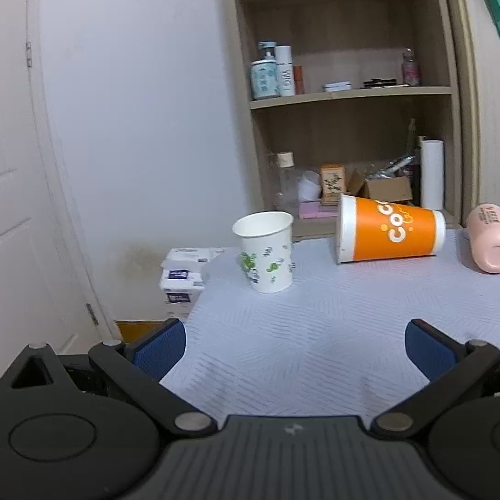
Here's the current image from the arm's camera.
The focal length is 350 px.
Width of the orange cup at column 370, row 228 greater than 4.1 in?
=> No.
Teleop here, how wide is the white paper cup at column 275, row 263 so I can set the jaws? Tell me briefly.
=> Around 2.2 in, I'd say.
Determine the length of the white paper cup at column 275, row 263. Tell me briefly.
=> 3.9 in, roughly.
